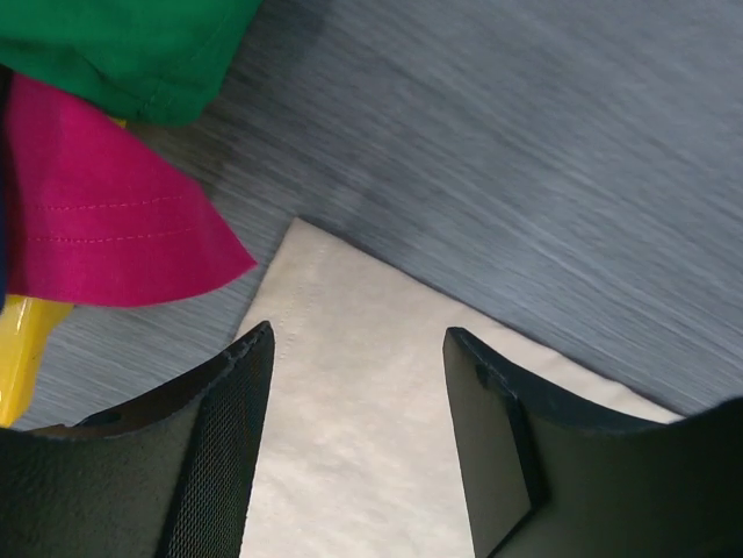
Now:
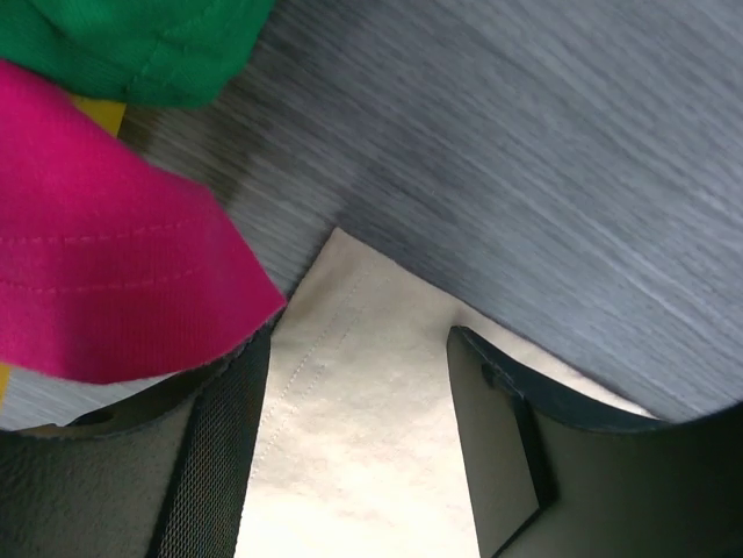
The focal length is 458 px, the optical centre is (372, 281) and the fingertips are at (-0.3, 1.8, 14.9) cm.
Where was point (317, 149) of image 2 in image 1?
[275, 156]
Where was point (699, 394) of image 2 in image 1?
[599, 336]
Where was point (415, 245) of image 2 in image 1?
[358, 227]
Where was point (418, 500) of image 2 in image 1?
[383, 450]
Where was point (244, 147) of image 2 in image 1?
[218, 157]
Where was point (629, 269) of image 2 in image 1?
[529, 236]
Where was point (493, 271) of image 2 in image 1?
[424, 245]
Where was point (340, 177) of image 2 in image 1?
[295, 177]
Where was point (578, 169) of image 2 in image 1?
[480, 160]
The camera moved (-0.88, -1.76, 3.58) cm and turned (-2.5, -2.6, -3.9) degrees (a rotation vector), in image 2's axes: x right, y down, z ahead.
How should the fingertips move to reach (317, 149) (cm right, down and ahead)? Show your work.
In image 1: (275, 156)
Lens distortion: small
Corrected for the turn = (275, 156) rotated by (2.5, 2.6, 3.9) degrees = (305, 130)
Disparity in y = 130 - 149 = -19 px
Pixels from centre = 130 - 281 = -151 px
Depth = (focal length * move down - pixels from centre * move ahead) / disparity = (458 * (-1.76) - (-151) * 3.58) / (-19) = (-806.08 - (-540.58)) / (-19) = -265.5 / (-19) = 14.0 cm
Right of the camera = (x - centre x) * depth / focal length = (317 - 372) * 14.0 / 458 = -1.7 cm
Down from the camera = (y - centre y) * depth / focal length = (149 - 281) * 14.0 / 458 = -4.0 cm
From the fingertips = (right, down, depth) - fingertips = (-1.7, -4.0, 14.0) - (-0.3, 1.8, 14.9) = (-1.4, -5.8, -0.9) cm
Between the fingers? no
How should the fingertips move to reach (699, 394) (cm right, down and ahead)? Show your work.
In image 1: (599, 336)
Lens distortion: small
Corrected for the turn = (599, 336) rotated by (2.5, 2.6, 3.9) degrees = (621, 333)
Disparity in x = 621 - 699 = -78 px
Pixels from centre = 621 - 372 = 249 px
Depth = (focal length * move right - pixels from centre * move ahead) / disparity = (458 * (-0.88) - 249 * 3.58) / (-78) = (-403.04 - 891.42) / (-78) = -1294.46 / (-78) = 16.6 cm
Right of the camera ≈ 12.1 cm
Down from the camera ≈ 4.1 cm
From the fingertips = (right, down, depth) - fingertips = (12.1, 4.1, 16.6) - (-0.3, 1.8, 14.9) = (12.4, 2.3, 1.7) cm
Between the fingers? no
